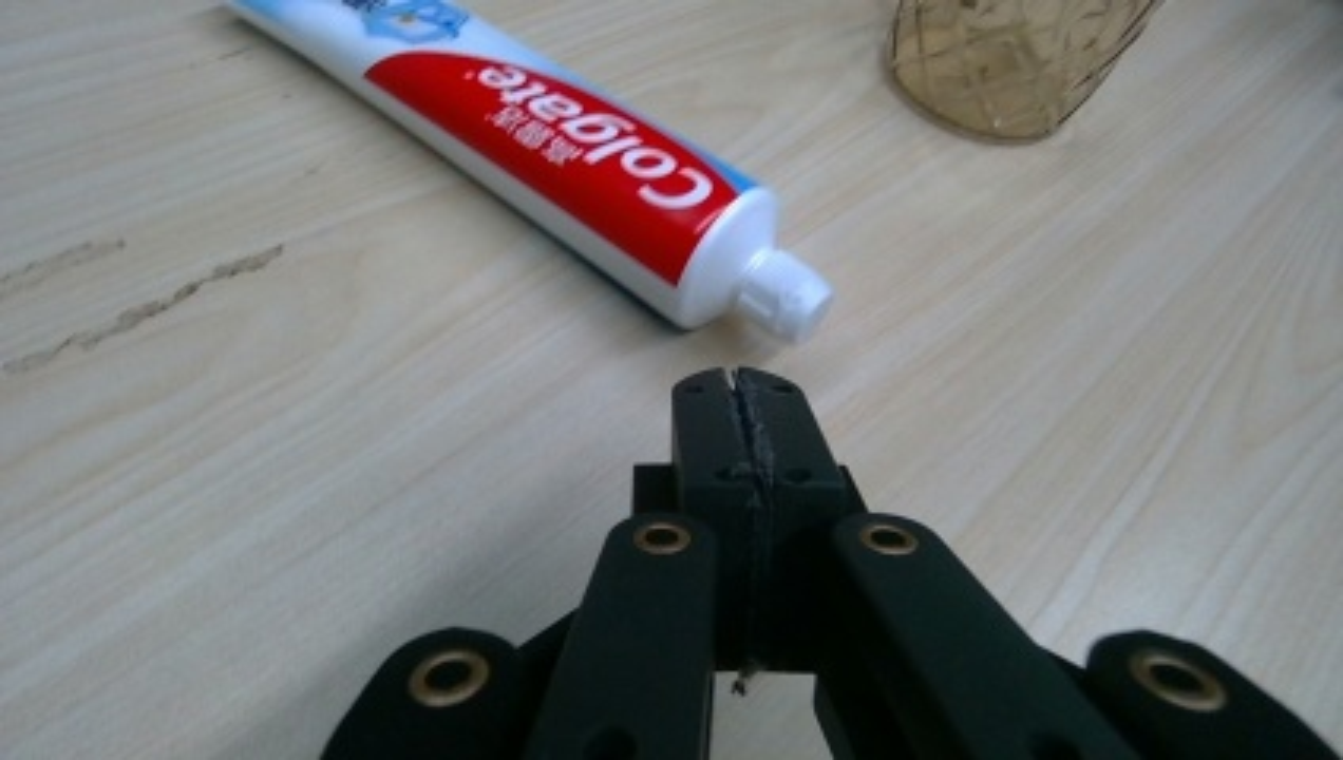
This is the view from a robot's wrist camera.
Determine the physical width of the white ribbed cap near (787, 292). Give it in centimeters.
~2.0 cm
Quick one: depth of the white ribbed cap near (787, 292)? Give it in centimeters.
~15.2 cm
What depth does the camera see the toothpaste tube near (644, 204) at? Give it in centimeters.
~15.2 cm
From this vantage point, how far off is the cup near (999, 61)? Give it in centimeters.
~21.0 cm
